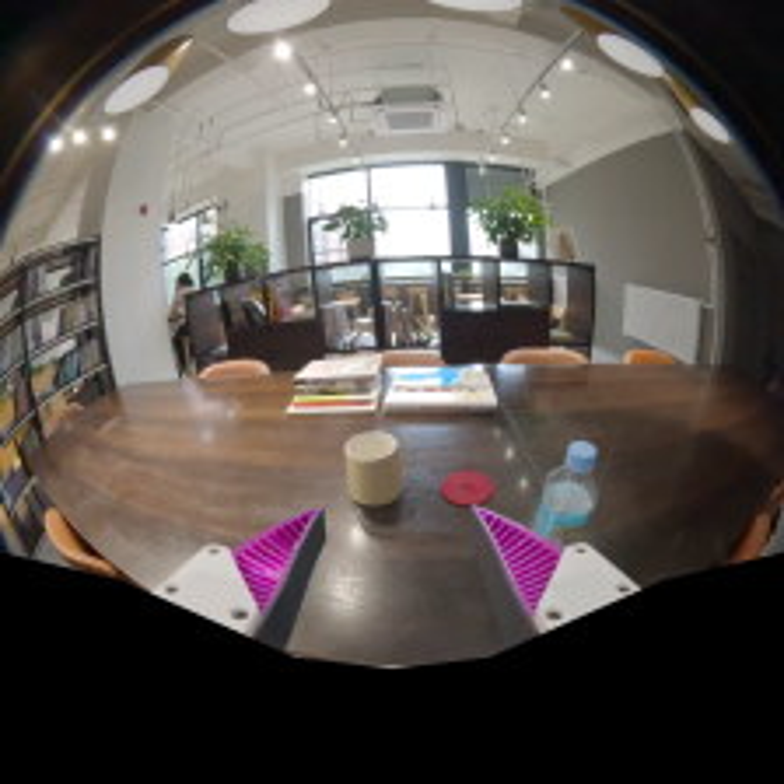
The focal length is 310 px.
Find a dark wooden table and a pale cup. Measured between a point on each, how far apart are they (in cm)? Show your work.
Dark wooden table: pixel (211, 456), depth ~ 60.0 cm
Pale cup: pixel (372, 470), depth ~ 42.7 cm
Gap in the image plane ~ 38.7 cm
Depth gap = 60.0 - 42.7 = 17.3 cm
Straight-line distance = sqrt(gap in the image plane**2 + depth gap**2) = sqrt(38.7**2 + 17.3**2) = 42.4 cm
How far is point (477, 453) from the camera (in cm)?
56.7
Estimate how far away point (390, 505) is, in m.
0.451
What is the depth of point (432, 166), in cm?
489.4
